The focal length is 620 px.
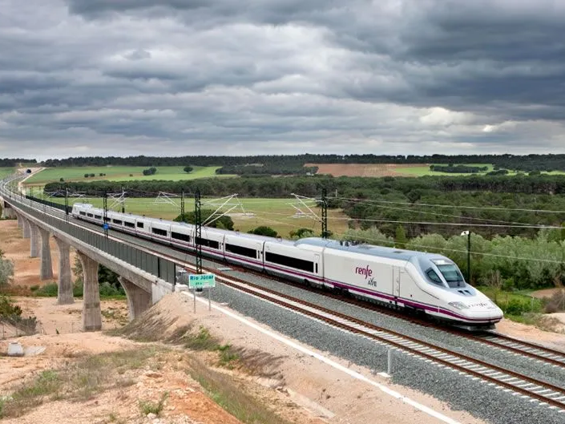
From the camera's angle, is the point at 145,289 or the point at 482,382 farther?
the point at 145,289

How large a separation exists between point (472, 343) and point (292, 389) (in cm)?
771

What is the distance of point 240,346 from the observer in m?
25.4

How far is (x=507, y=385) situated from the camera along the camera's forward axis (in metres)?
18.7

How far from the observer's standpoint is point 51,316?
67301mm

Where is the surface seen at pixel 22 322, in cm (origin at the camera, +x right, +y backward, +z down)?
(-2077, -5005, 885)

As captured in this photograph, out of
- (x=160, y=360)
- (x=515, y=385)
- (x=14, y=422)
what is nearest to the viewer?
(x=14, y=422)

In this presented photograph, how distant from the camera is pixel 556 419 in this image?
52.8 ft

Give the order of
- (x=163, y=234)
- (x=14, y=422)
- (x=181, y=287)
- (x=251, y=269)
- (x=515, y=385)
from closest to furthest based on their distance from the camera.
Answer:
1. (x=14, y=422)
2. (x=515, y=385)
3. (x=181, y=287)
4. (x=251, y=269)
5. (x=163, y=234)

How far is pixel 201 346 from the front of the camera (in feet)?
88.7

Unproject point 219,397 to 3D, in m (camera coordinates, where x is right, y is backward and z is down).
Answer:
(-1.79, -17.87, 5.30)

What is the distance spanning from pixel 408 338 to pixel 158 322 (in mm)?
15333

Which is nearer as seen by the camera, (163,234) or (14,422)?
(14,422)

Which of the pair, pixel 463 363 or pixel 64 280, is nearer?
pixel 463 363

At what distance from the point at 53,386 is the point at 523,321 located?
22.3 m

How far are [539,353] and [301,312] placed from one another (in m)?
11.2

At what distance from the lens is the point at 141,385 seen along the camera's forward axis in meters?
18.0

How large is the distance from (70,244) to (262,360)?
5194 cm

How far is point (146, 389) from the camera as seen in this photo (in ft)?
57.6

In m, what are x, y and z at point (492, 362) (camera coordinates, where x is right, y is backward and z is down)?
(7.20, -21.34, 5.17)

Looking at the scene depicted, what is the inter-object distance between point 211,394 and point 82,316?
45438 mm

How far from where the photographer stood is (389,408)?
17744 millimetres

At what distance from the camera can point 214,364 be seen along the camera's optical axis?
24456mm
